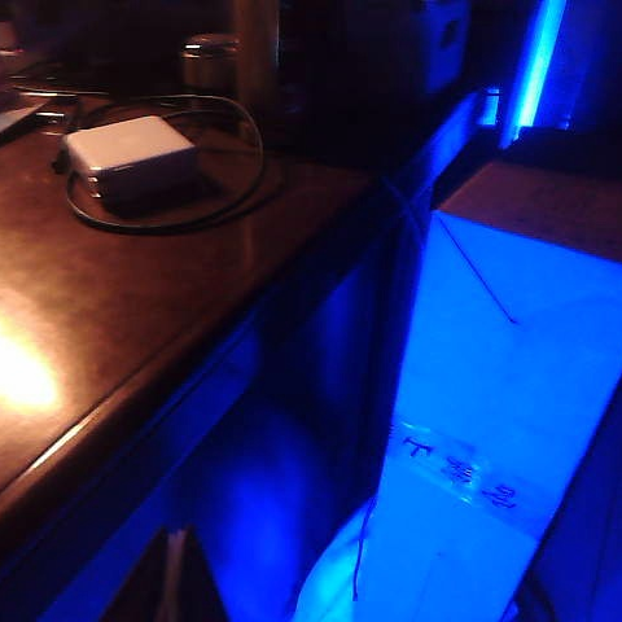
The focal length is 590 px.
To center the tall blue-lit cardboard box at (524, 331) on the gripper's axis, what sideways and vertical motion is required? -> right 170 mm; down 103 mm
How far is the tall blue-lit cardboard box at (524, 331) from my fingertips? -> 296 mm
